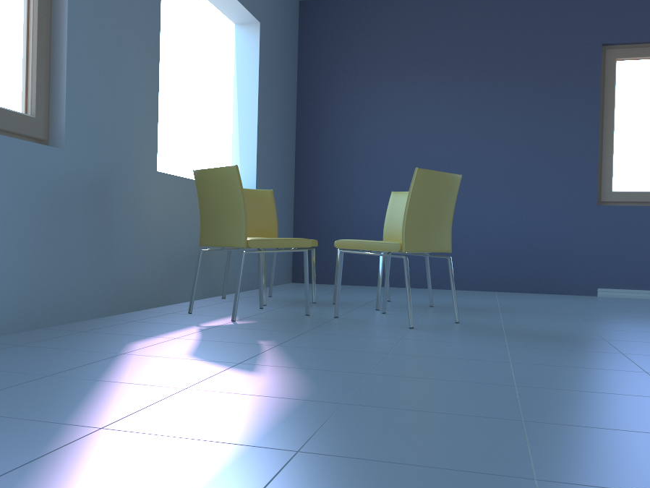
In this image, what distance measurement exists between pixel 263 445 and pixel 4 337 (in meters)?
1.48

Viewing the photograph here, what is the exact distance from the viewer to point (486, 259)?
5.29 meters

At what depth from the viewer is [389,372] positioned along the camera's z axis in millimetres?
1818

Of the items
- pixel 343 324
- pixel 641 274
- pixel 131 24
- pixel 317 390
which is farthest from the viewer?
pixel 641 274

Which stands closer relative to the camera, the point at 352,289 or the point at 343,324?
the point at 343,324

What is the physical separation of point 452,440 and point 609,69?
472 cm

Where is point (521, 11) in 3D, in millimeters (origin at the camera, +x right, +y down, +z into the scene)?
(1584, -1876, 5230)

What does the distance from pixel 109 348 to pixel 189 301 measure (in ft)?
5.34

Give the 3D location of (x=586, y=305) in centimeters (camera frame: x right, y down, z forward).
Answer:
(171, 40, 423)

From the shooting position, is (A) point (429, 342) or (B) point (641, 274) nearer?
(A) point (429, 342)

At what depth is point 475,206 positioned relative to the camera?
531cm

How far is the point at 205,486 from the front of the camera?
0.94 meters

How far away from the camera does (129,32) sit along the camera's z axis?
302 cm

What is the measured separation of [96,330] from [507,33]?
13.8ft

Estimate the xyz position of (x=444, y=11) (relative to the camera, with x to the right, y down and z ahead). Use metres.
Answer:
(0.99, -1.94, 5.38)

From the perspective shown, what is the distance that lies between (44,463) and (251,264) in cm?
370

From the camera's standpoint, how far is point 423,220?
2.88m

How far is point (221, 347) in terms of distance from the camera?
7.08 ft

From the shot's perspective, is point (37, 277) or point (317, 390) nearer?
point (317, 390)

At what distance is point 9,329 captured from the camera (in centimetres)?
229

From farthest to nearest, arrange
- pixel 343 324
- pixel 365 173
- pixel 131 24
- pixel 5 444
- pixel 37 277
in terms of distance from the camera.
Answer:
pixel 365 173, pixel 131 24, pixel 343 324, pixel 37 277, pixel 5 444

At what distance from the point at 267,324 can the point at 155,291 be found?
2.71 ft

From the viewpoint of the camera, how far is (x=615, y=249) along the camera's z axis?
5.05 metres
